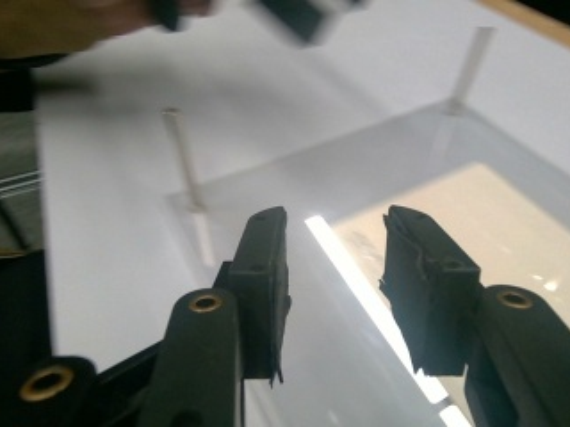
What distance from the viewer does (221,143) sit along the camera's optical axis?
0.928 feet

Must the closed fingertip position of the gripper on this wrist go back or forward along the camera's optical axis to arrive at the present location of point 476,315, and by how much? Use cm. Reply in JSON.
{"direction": "back", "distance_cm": 4.2}

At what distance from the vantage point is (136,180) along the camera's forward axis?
25.7 centimetres

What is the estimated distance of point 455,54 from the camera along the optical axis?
1.249 feet

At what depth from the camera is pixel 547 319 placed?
62mm

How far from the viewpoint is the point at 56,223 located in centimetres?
23.2

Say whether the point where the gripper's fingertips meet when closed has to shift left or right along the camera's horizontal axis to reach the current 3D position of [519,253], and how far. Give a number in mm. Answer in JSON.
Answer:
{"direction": "right", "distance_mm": 122}

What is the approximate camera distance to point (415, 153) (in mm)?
277

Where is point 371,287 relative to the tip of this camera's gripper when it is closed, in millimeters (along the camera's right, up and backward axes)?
(32, -33, -93)

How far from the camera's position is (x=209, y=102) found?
318mm

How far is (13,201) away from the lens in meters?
1.088

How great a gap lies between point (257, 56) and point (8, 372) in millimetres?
314

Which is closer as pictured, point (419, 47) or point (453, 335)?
point (453, 335)

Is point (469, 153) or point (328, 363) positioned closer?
point (328, 363)

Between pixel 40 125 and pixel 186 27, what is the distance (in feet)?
0.609

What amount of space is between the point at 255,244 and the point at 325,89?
277 millimetres

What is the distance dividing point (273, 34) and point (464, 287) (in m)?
0.388

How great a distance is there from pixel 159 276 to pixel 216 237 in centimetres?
3.8

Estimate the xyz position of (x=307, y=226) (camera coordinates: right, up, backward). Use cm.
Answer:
(1.4, -0.8, -23.2)

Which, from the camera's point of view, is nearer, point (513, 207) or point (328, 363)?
point (328, 363)

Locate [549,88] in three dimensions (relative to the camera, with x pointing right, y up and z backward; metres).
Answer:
(0.242, 0.115, -0.340)

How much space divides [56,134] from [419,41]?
1.143 feet

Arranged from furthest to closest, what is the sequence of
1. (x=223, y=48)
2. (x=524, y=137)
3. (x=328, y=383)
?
(x=223, y=48) > (x=524, y=137) > (x=328, y=383)

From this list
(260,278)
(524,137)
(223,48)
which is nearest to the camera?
(260,278)

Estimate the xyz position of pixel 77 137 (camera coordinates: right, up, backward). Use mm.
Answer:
(-148, 54, -284)

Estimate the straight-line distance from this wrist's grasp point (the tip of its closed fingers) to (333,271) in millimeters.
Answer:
104

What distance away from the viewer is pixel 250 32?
401mm
